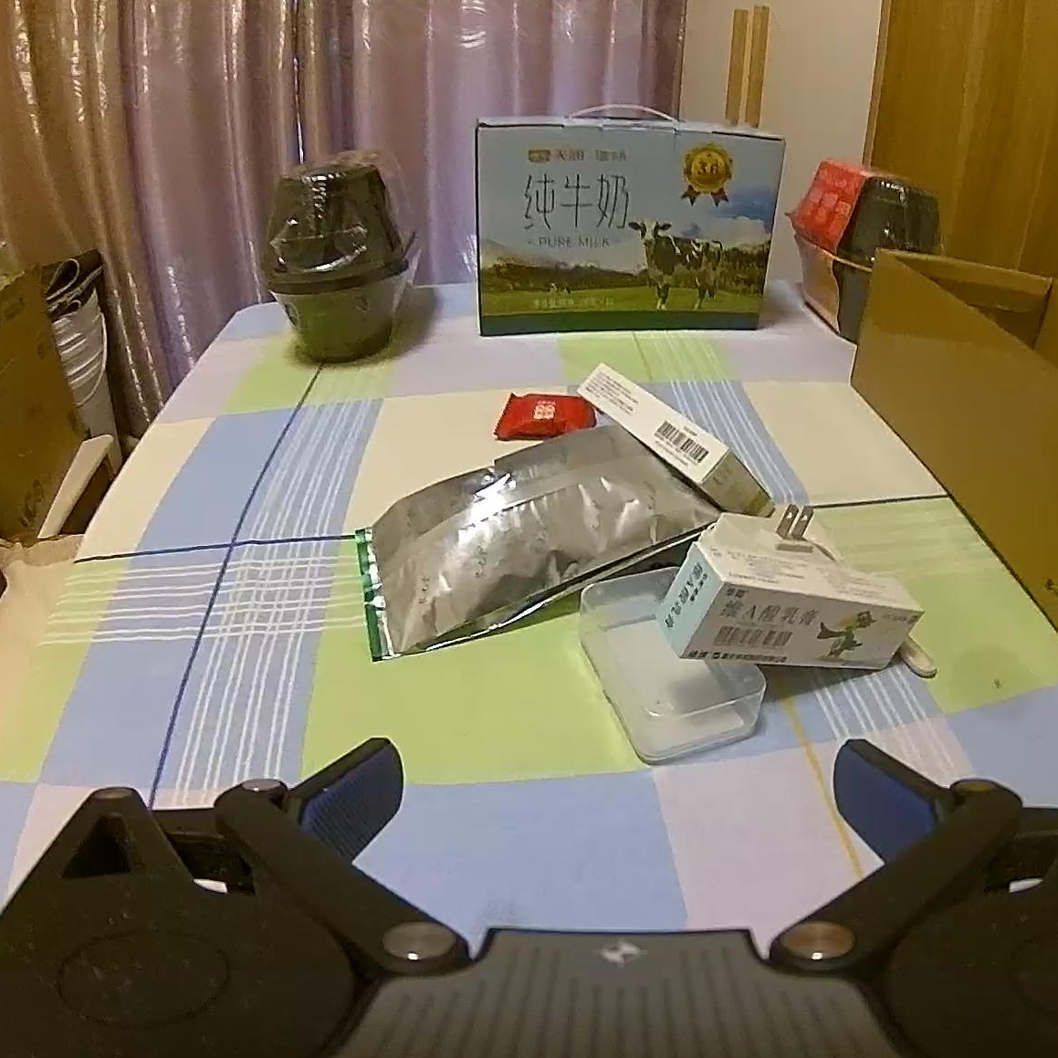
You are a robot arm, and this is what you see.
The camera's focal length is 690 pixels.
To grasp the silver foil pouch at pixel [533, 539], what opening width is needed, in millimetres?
About 76 millimetres, judging by the image.
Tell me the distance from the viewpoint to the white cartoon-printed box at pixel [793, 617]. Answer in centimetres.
It's about 27.0 centimetres away.
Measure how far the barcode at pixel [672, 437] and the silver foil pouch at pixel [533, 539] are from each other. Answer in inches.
They're about 3.9 inches apart.
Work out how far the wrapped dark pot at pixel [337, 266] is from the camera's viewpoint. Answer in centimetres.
It's 46.9 centimetres away.
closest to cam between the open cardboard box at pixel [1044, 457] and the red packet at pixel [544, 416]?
The open cardboard box is closer.
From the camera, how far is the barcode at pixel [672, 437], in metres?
Roughly 0.364 metres from the viewpoint.
